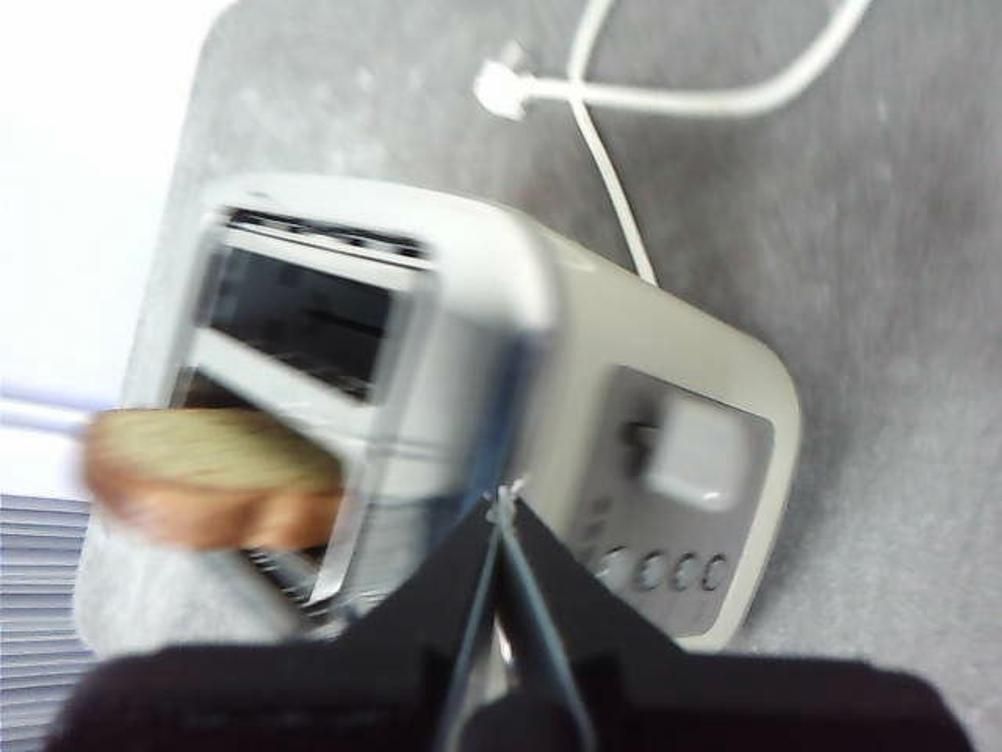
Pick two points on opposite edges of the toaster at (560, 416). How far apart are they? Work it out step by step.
True size ≈ 27.5 cm
Opposite edges: (158, 398), (799, 428)
Size in the image = √((799 - 158)² + (428 - 398)²) = 642 px
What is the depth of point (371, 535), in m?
0.201
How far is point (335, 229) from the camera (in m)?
0.247
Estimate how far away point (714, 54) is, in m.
0.378
